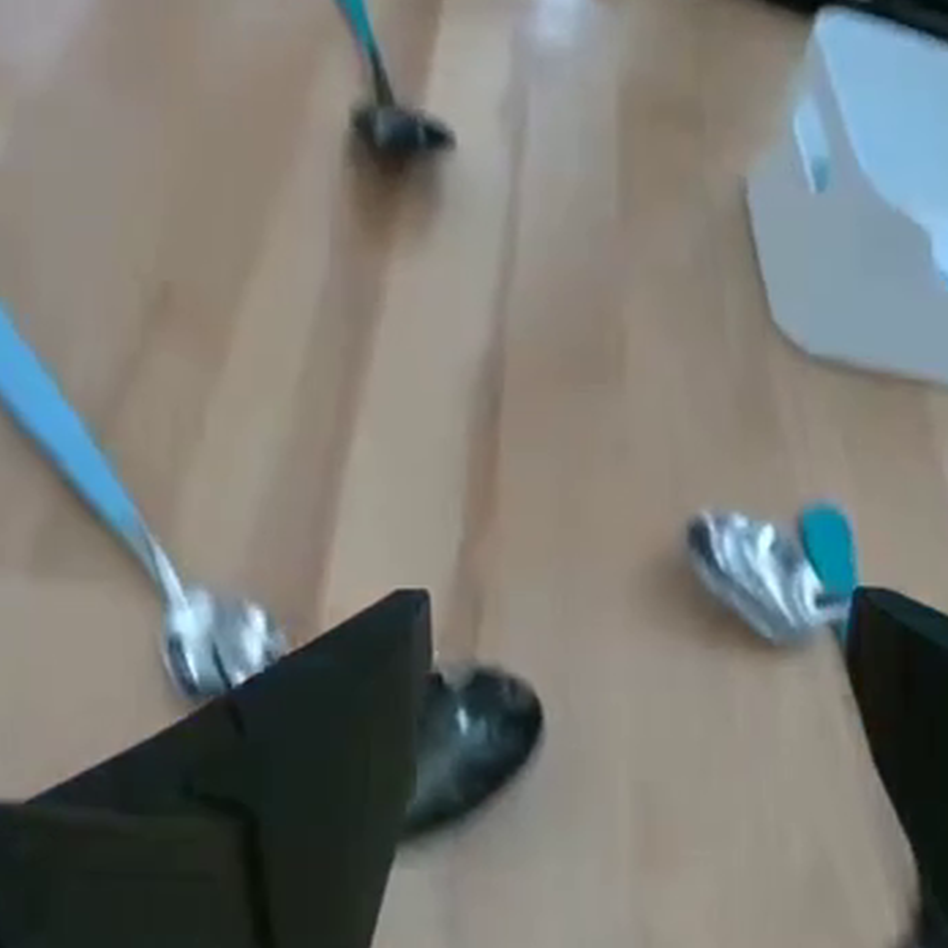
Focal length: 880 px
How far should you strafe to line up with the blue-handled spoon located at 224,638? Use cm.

left by 9.5

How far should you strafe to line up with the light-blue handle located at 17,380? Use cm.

left by 16.6

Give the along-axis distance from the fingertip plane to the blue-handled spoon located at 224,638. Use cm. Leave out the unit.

10.0

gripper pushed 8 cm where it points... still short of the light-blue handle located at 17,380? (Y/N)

Y

